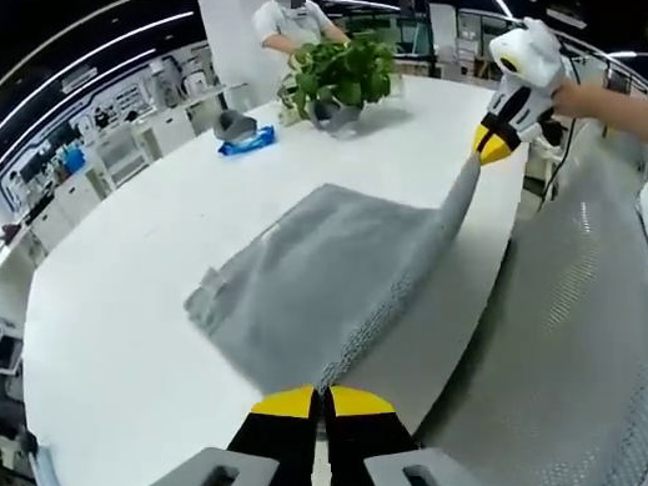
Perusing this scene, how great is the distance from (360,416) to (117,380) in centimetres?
38.7

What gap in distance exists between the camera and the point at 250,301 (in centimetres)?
32.8

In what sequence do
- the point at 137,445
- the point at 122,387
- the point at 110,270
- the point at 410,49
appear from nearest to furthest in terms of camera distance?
the point at 137,445, the point at 122,387, the point at 110,270, the point at 410,49

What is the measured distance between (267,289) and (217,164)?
0.515 meters

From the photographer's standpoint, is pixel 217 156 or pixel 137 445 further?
pixel 217 156

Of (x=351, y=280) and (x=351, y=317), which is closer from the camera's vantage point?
(x=351, y=317)

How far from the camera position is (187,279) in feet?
1.245

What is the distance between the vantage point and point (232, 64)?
2766 mm

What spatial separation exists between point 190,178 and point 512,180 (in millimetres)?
813

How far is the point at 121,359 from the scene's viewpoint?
0.927 ft

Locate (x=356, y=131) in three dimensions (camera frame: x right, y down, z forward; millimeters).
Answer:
(89, -317, 704)

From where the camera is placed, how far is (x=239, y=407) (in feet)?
0.750

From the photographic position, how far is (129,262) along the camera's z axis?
44.6cm

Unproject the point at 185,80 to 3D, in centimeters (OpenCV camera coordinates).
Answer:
(-187.7, -224.6, 273.8)

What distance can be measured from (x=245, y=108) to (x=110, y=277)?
10.863ft

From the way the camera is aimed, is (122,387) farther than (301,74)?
No

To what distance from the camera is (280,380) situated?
0.247 meters

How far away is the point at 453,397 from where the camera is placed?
0.204 metres

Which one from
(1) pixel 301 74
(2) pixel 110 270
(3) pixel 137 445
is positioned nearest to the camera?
(3) pixel 137 445

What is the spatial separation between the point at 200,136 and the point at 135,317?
2.983 ft

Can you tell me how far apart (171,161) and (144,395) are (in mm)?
853

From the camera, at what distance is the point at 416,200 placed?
1.424ft

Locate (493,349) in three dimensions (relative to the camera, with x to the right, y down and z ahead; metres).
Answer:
(0.180, 0.109, 0.221)
